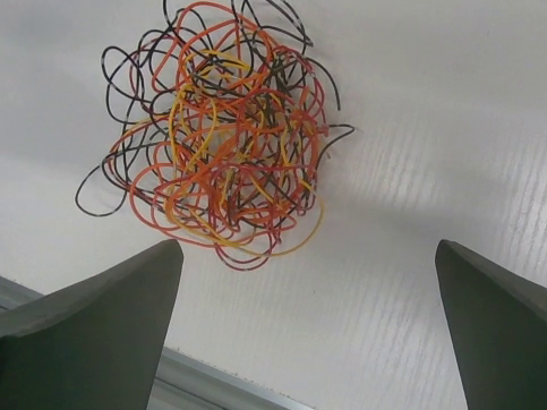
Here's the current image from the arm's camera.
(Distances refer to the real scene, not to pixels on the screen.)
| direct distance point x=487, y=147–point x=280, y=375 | 0.183 m |
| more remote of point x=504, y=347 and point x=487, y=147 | point x=487, y=147 |
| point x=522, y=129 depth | 0.219 m |
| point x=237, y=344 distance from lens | 0.288 m |
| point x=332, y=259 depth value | 0.261 m |
